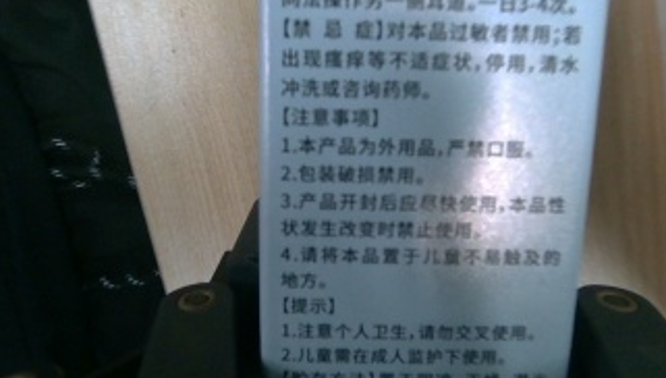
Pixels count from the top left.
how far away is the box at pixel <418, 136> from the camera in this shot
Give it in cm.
The box at pixel <418, 136> sits about 6.3 centimetres away.
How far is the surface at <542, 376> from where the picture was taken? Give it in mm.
67 millimetres from the camera.
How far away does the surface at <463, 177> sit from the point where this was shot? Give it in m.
Approximately 0.063 metres.
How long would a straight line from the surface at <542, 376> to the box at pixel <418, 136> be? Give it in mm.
Roughly 41 millimetres in a straight line.
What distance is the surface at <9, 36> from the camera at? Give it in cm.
It's roughly 18.9 centimetres from the lens.
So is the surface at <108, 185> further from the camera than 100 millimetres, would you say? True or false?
True.
